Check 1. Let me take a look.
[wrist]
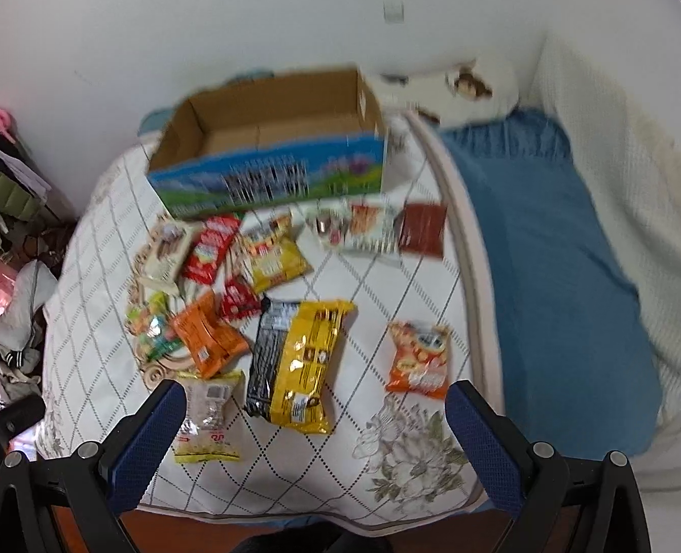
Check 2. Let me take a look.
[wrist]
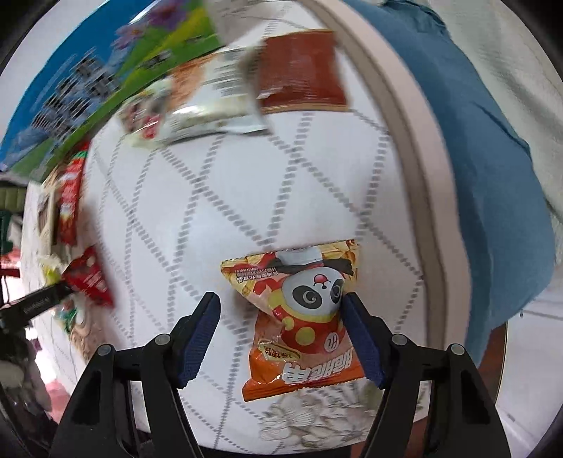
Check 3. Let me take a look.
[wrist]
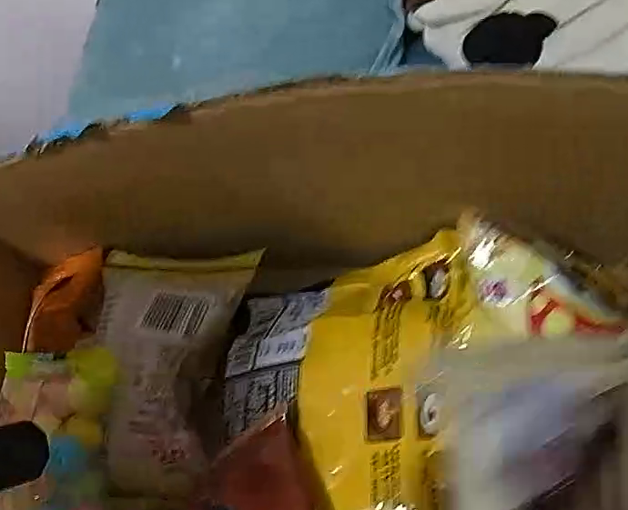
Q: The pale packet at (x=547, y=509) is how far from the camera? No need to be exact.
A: Approximately 105 millimetres.
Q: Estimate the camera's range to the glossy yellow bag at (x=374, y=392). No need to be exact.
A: 167 millimetres or so.
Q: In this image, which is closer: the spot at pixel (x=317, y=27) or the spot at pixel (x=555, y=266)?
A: The spot at pixel (x=555, y=266), by the look of it.
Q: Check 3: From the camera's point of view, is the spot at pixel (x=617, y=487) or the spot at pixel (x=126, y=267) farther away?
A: The spot at pixel (x=126, y=267).
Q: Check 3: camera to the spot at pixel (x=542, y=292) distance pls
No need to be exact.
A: The depth is 147 millimetres.
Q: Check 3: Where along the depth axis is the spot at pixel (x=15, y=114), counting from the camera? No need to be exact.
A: The spot at pixel (x=15, y=114) sits about 1518 millimetres away.
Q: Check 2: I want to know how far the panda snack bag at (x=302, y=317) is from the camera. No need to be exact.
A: Somewhere near 96 millimetres.
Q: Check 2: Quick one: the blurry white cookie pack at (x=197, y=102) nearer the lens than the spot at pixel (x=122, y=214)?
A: yes
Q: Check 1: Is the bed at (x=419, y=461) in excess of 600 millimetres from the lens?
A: no
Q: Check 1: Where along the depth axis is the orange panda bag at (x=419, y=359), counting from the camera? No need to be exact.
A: 325 millimetres.
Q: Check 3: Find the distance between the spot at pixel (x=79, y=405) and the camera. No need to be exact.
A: The camera is 201 millimetres from the spot at pixel (x=79, y=405).
